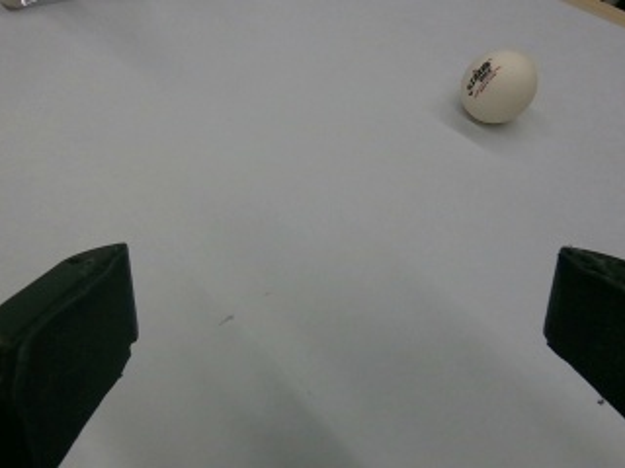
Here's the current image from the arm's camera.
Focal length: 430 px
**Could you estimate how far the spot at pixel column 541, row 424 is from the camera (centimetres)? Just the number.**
15.7

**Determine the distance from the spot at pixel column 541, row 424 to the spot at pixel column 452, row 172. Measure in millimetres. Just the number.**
124

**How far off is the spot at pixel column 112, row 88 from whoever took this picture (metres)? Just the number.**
0.233

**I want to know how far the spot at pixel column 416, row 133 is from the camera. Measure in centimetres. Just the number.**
24.0

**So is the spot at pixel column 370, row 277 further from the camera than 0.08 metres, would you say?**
Yep

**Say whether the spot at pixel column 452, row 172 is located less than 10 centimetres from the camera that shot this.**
Nope

